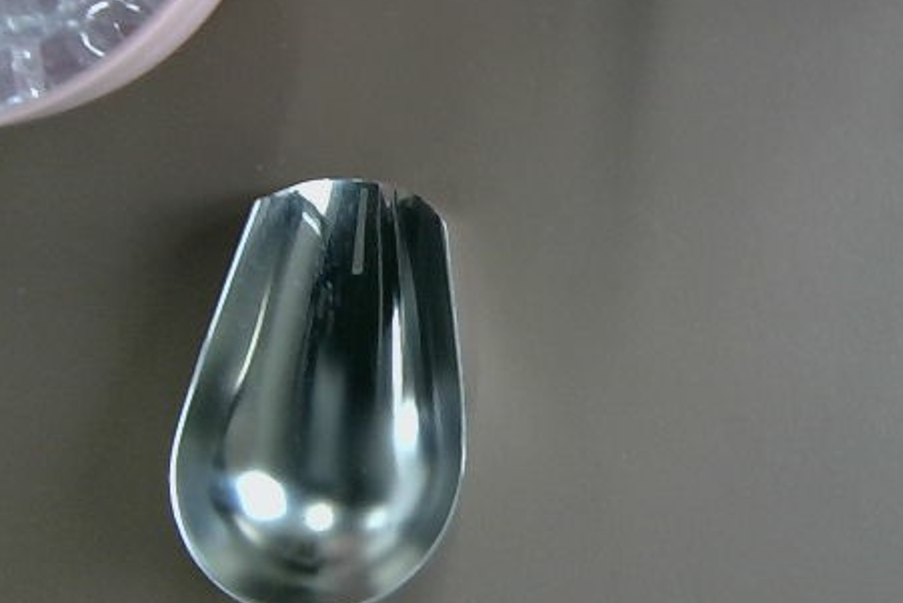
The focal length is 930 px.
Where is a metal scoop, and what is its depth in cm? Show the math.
Pixel: (319, 439)
Opposite edges: (190, 385), (461, 469)
Apparent size = √((461 - 190)² + (469 - 385)²) = 284 px
Real size ≈ 9.9 cm
Distance = focal length × real size / apparent size = 930 × 9.9 / 284 = 32.4 cm
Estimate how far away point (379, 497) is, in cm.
32.7
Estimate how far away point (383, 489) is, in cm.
32.7
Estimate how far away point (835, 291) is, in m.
0.371
